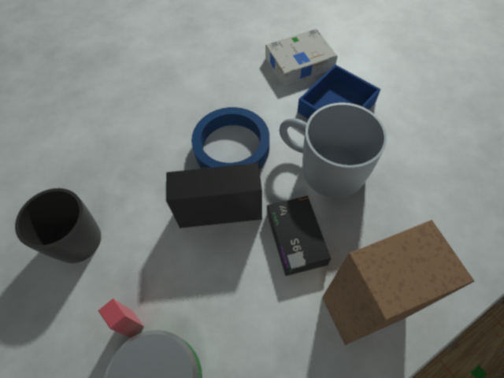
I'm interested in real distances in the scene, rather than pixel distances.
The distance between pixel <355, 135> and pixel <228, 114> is 0.164 metres.
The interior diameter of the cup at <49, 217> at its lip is 0.060 metres.
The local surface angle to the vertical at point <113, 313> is 90 deg.
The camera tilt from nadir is 29 deg.
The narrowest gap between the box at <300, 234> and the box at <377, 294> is 0.029 metres.
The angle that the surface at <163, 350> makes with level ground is 0 deg.
